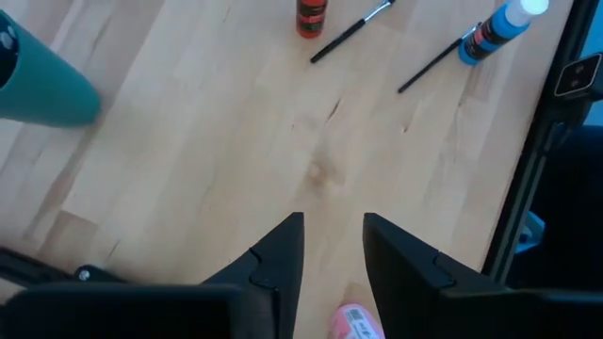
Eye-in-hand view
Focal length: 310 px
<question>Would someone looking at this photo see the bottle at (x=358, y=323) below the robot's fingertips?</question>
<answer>Yes.</answer>
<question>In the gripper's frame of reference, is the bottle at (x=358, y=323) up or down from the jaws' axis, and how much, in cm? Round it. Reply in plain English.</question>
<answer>The gripper's vertical error to the bottle at (x=358, y=323), expressed in its own frame, is 18 cm down.</answer>
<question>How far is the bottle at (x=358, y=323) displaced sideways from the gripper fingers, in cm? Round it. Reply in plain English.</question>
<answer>The lateral shift required before the jaws line up with the bottle at (x=358, y=323) is 4 cm to the right.</answer>
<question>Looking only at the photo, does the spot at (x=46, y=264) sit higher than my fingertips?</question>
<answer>No.</answer>
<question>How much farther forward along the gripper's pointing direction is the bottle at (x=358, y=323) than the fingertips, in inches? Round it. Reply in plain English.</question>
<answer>The bottle at (x=358, y=323) lies ahead of the gripper tips, along the gripper axis, by 5 in.</answer>
